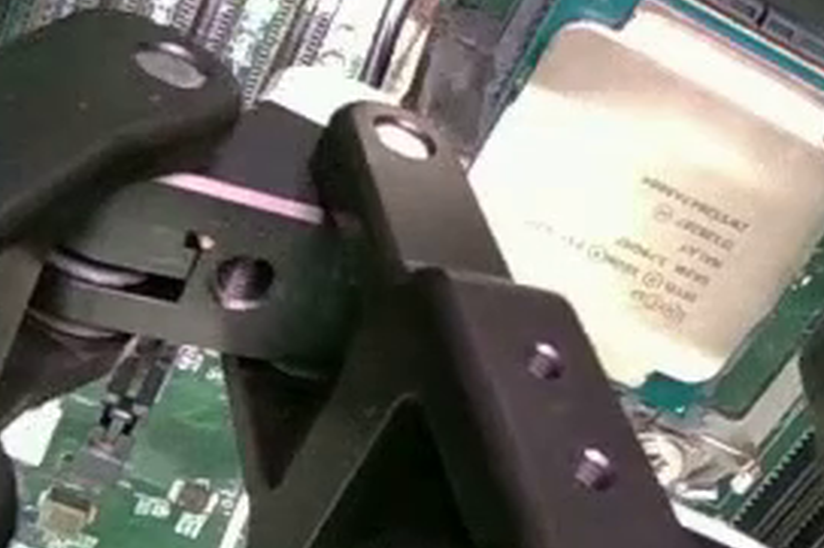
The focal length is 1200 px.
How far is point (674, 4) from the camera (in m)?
0.139
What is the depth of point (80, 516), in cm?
18.7
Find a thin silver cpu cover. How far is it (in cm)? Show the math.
Pixel: (661, 180)
Edge pixels: (521, 91), (786, 284)
Size in pixels = √((786 - 521)² + (284 - 91)²) = 328 px
Physical size ≈ 4.3 cm
Distance from the camera = focal length · physical size / size in pixels = 1200 · 4.3 / 328 = 15.7 cm
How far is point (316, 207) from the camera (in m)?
0.107
